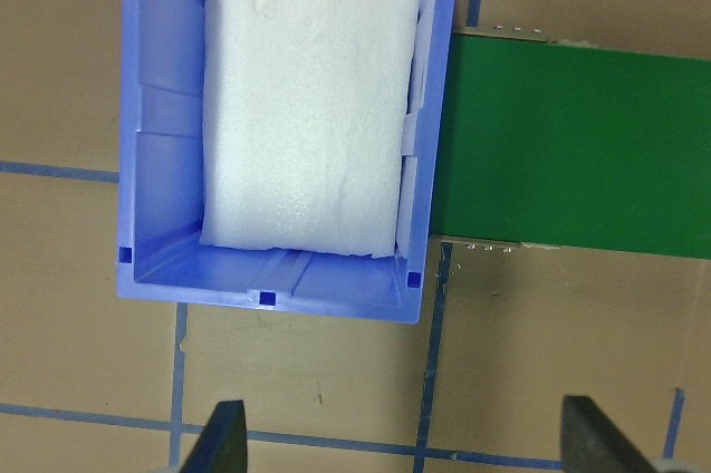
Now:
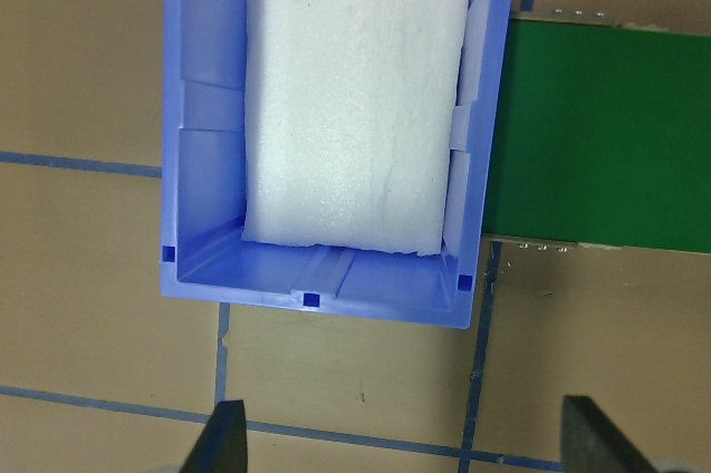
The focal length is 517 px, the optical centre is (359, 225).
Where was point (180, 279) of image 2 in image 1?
[137, 280]
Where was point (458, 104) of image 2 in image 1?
[408, 112]
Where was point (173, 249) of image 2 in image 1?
[130, 250]
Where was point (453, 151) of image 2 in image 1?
[405, 157]
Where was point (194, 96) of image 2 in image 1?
[152, 100]
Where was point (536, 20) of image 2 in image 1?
[478, 35]
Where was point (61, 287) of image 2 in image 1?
[13, 294]
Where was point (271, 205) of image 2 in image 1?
[229, 209]
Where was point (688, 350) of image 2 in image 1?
[625, 345]
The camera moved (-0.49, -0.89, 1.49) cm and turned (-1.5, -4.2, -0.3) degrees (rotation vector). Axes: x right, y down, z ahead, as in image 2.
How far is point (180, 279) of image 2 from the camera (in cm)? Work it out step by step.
Match in image 1: (137, 280)
Lens distortion: small
Without the rotation = (137, 280) rotated by (1.5, 4.2, 0.3) degrees = (181, 264)
Shift in y = 264 - 279 = -15 px
Pixels from centre = 264 - 225 = 39 px
Depth = (focal length × move down - pixels from centre × move ahead) / shift = (517 × (-0.89) - 39 × 1.49) / (-15) = (-460.13 - 58.11) / (-15) = -518.24 / (-15) = 34.5 cm
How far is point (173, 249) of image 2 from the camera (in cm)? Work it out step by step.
Match in image 1: (130, 250)
Lens distortion: small
Without the rotation = (130, 250) rotated by (1.5, 4.2, 0.3) degrees = (174, 235)
Shift in y = 235 - 249 = -14 px
Pixels from centre = 235 - 225 = 10 px
Depth = (focal length × move down - pixels from centre × move ahead) / shift = (517 × (-0.89) - 10 × 1.49) / (-14) = (-460.13 - 14.9) / (-14) = -475.03 / (-14) = 33.9 cm
